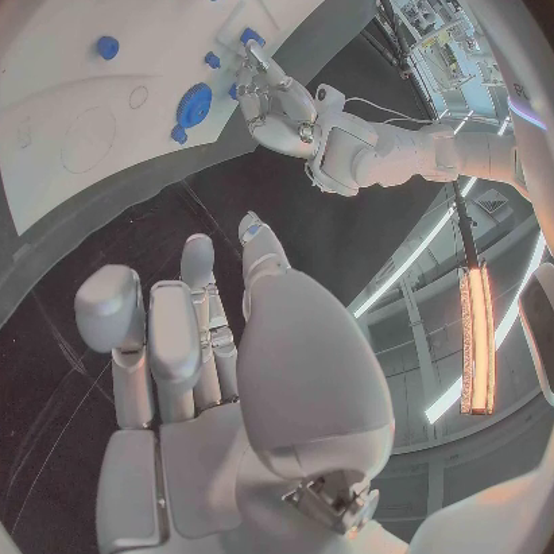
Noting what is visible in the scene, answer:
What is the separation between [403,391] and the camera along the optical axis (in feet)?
6.06

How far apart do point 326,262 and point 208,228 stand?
0.76m

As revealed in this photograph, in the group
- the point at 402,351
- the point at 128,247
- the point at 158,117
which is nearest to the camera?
the point at 158,117

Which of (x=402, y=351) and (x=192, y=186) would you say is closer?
(x=192, y=186)

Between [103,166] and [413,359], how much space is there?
2.95m

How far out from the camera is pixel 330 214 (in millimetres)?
1051

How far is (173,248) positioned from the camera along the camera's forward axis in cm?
67.1

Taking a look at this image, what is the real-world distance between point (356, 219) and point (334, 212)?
0.532 feet

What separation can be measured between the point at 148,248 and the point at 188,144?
0.49 m

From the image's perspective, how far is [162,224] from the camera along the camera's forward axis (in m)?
0.65

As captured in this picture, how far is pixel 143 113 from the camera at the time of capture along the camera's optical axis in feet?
0.45

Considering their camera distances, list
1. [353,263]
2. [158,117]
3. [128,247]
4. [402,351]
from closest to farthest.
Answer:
[158,117], [128,247], [353,263], [402,351]

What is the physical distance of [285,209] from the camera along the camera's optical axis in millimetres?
993

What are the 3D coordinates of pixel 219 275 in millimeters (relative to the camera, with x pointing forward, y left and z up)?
(772, 254, 6)

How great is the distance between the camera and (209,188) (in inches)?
33.01

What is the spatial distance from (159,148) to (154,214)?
1.774 feet

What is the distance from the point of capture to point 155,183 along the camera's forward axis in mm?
278

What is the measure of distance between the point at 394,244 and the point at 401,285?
1.53 m

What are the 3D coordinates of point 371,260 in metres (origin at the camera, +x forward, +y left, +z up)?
(1.224, -0.679, 0.099)

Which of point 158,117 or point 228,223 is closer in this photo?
point 158,117

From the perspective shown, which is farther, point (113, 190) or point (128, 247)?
point (128, 247)

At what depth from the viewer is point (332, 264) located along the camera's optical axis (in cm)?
119.3

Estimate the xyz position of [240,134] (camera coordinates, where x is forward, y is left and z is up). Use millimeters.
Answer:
(459, 95, 331)
